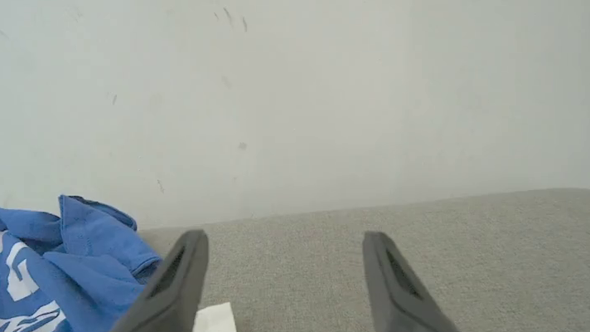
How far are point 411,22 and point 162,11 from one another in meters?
0.290

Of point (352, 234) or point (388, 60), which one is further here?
point (388, 60)

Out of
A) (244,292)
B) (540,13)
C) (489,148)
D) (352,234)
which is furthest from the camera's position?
(489,148)

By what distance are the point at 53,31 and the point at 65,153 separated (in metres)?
0.157

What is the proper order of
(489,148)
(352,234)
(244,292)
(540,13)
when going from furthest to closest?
1. (489,148)
2. (540,13)
3. (352,234)
4. (244,292)

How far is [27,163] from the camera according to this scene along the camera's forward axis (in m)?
0.548

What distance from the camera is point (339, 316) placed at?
275 mm

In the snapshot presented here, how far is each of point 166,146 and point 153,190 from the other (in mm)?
70

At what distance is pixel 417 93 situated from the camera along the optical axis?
52.8 cm

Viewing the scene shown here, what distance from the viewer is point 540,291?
28.7cm

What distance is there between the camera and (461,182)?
0.580 meters

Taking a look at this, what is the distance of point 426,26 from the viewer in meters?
0.498

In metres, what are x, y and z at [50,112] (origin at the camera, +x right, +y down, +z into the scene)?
(-0.313, -0.068, 0.521)

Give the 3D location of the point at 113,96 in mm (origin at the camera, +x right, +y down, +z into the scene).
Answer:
(-228, -87, 516)

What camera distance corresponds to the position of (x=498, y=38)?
50.5cm

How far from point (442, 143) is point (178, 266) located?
0.516 metres

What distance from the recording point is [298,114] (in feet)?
1.754

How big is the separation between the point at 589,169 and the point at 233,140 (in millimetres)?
498

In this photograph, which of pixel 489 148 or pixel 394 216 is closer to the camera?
pixel 394 216

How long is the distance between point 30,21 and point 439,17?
0.479 metres

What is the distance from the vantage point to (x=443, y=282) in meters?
0.302

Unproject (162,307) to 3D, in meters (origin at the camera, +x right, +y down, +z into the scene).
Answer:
(-0.027, 0.029, 0.082)

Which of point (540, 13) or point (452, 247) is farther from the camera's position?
point (540, 13)
